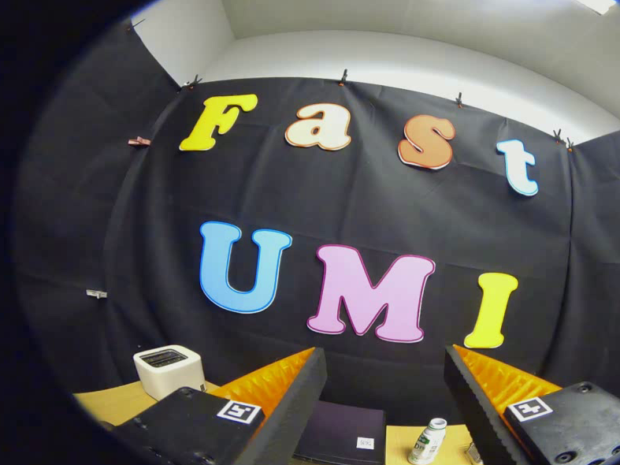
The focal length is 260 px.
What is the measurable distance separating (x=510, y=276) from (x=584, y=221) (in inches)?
16.93

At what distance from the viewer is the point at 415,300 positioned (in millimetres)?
730

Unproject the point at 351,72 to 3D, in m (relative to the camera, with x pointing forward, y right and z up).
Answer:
(1.087, 0.137, 0.944)

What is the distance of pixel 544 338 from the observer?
580 millimetres

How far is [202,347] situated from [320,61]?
1.636 m

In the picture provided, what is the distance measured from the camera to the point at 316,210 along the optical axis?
853mm

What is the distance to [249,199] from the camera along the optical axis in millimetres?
902

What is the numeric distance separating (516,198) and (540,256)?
0.892 feet

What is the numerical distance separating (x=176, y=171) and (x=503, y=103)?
5.278ft

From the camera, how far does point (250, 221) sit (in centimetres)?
88.7

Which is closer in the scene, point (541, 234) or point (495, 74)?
point (541, 234)

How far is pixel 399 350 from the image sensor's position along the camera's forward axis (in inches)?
27.97

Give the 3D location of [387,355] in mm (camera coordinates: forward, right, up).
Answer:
(715, 222, -457)

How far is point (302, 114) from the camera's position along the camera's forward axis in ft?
3.112

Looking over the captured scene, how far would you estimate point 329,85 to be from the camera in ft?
3.211

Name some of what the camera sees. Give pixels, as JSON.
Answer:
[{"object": "white box-shaped appliance", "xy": [169, 370]}, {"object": "small white bottle", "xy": [426, 442]}, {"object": "dark toaster oven", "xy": [339, 447]}]
